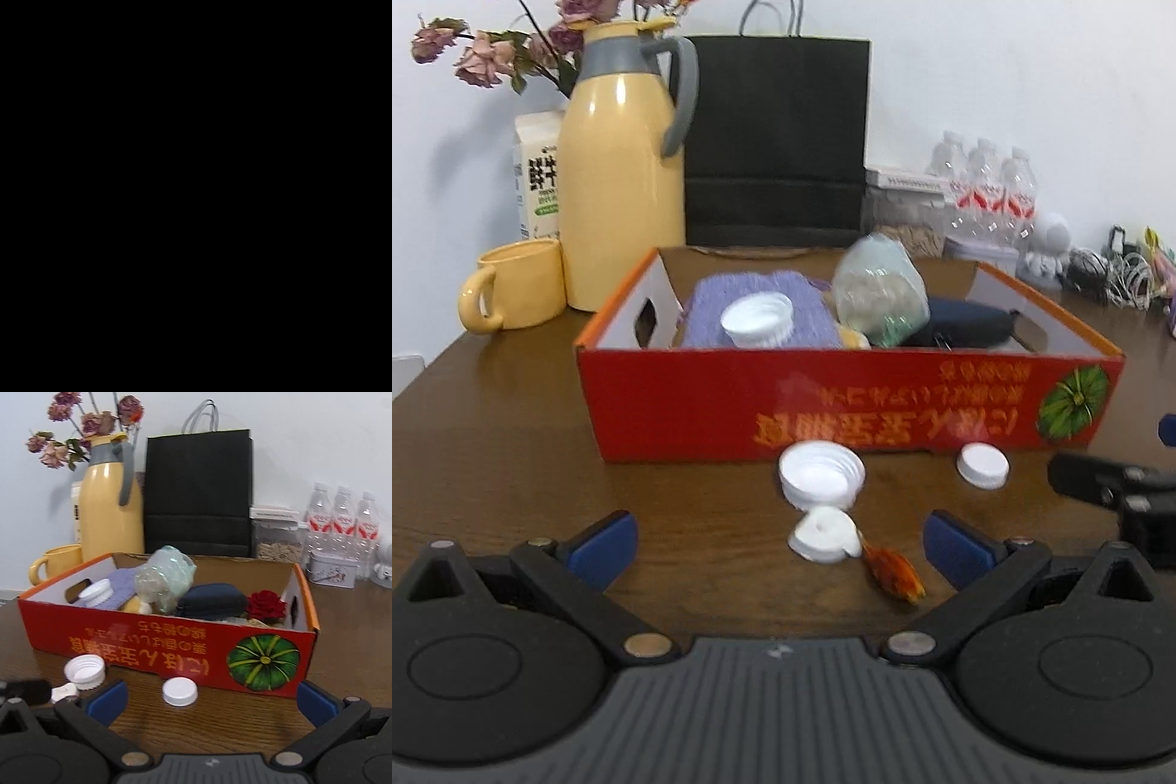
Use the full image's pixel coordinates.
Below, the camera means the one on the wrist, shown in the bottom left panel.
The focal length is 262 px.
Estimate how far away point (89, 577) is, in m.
0.379
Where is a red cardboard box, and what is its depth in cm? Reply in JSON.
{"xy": [157, 644], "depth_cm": 22.2}
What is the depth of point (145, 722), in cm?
19.4
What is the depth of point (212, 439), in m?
0.465
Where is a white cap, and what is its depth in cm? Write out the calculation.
Pixel: (179, 692)
Edges: (162, 691), (197, 691)
Size in the image = 197 - 162 = 35 px
Actual size ~ 3.0 cm
Depth = focal length * actual size / size in the image = 262 * 3.0 / 35 = 22.5 cm
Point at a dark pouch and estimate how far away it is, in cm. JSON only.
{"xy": [213, 597], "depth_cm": 25.0}
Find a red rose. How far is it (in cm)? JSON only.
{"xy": [266, 606], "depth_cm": 33.6}
